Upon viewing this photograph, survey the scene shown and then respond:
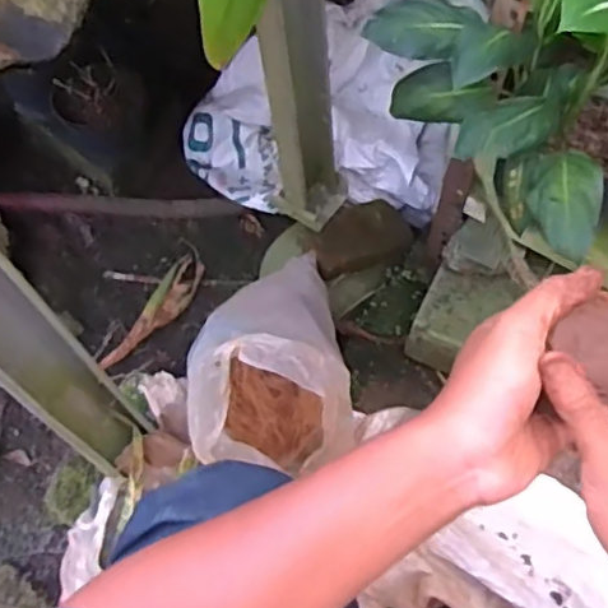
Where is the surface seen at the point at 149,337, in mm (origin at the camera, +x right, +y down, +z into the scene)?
(-224, 48, 1070)

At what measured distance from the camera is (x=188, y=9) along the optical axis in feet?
3.805

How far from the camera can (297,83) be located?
0.844 meters

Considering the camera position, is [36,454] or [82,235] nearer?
[36,454]

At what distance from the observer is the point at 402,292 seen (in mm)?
1058

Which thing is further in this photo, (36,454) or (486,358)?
(36,454)

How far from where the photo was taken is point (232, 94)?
1.268m

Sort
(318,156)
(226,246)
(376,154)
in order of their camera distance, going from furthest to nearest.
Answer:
(226,246)
(376,154)
(318,156)

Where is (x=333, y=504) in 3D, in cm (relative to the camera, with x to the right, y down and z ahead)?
(1.5, 10.3, 37.6)

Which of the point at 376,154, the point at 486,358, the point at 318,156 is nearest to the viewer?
the point at 486,358

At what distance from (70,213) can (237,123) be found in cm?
31.1

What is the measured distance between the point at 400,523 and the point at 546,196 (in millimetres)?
340

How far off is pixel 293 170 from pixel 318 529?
631 mm

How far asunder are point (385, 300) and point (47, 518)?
0.539 metres

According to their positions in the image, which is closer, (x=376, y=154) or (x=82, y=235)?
(x=376, y=154)

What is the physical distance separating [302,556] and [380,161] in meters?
0.797

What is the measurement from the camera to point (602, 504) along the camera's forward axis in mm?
351

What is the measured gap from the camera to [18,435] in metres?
1.020

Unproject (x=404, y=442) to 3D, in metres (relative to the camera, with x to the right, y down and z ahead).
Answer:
(0.052, 0.071, 0.374)

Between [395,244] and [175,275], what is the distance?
0.335m

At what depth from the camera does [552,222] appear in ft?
1.961

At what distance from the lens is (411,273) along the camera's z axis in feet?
3.499

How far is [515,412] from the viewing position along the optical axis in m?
0.369
